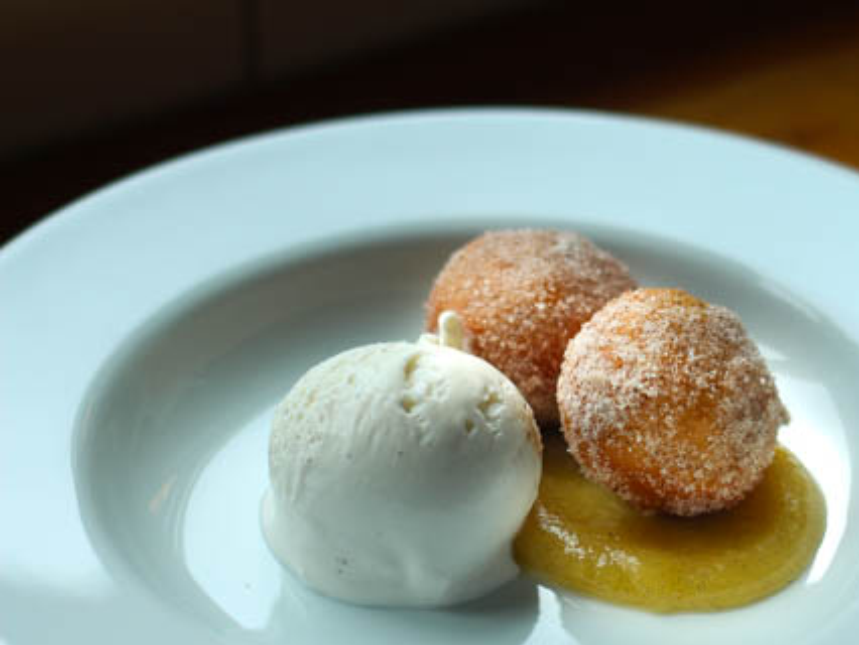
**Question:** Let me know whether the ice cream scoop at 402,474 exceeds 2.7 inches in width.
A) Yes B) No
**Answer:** B

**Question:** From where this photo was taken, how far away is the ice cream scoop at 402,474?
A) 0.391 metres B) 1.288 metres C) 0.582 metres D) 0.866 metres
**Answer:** A

